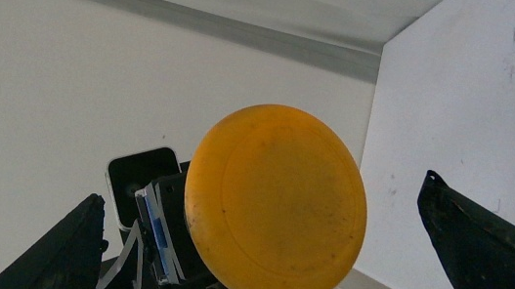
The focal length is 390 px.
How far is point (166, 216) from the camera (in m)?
0.11
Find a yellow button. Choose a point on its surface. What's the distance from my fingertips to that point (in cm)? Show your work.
Where the fingertips would meet: at (246, 195), depth ≈ 10.0 cm
Yellow button: at (277, 206), depth ≈ 7.5 cm
Forward = object depth − fingertip depth = 7.5 − 10.0 = -2.5 cm
Right of the fingertips ≈ 0.4 cm
Down from the fingertips ≈ -0.4 cm
Straight-line distance = √(forward² + right² + down²) = √((-2.5)² + 0.4² + (-0.4)²) = 2.6 cm
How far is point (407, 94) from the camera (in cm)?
68.3
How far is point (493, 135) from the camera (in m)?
0.45
